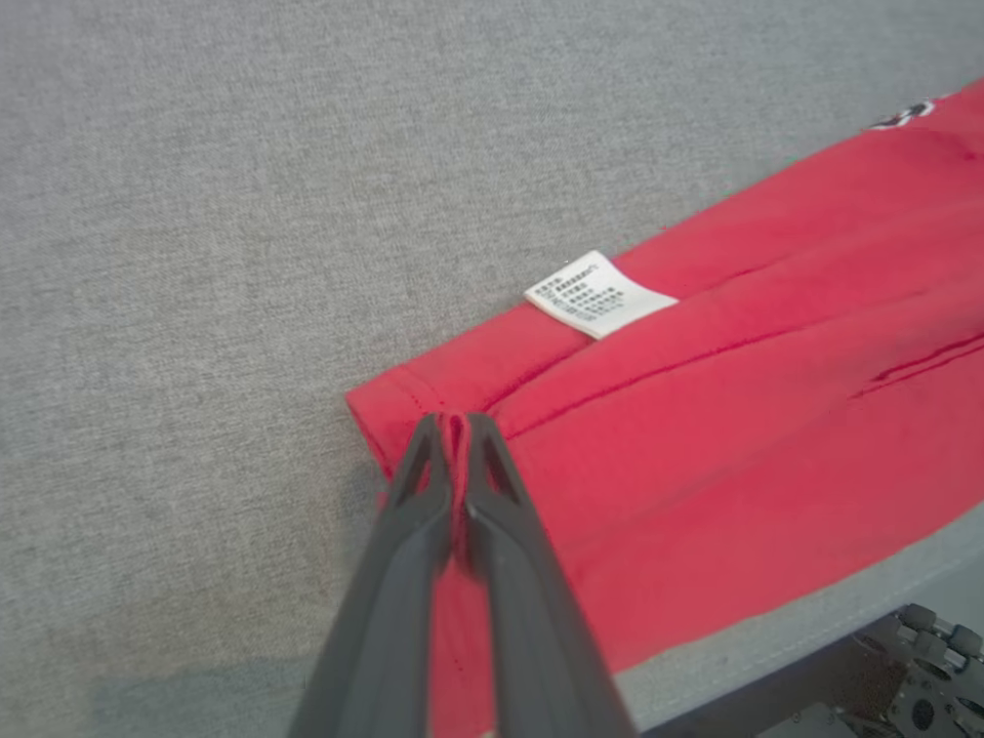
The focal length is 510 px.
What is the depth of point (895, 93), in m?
0.207
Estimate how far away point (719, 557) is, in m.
0.148
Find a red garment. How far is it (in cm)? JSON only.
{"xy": [759, 439], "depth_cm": 14.3}
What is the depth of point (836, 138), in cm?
19.4
